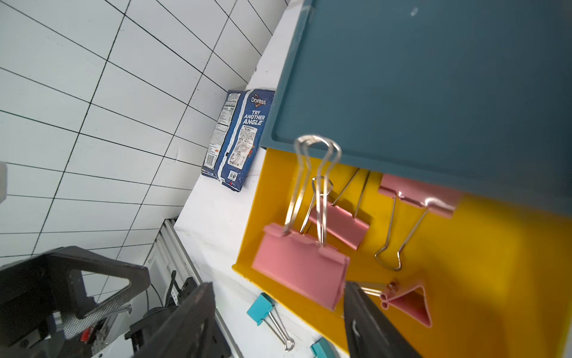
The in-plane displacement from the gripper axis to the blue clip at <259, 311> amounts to 1.5 in left and 11.4 in down.
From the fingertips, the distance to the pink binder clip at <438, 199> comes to 5.2 in.
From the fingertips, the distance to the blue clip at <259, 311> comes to 13.3 in.
